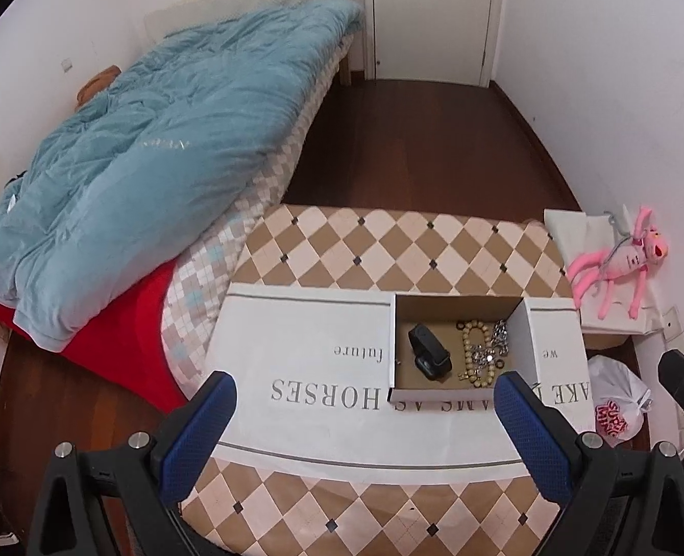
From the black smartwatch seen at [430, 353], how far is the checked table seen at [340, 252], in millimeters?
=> 231
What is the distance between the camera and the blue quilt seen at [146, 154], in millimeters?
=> 438
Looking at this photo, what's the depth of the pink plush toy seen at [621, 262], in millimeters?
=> 638
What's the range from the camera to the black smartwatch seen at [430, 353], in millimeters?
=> 354
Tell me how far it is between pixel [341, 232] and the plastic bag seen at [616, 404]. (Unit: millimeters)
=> 811
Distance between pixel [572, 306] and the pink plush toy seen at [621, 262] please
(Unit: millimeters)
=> 495
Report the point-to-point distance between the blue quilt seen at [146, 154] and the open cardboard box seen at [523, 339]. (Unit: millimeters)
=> 651
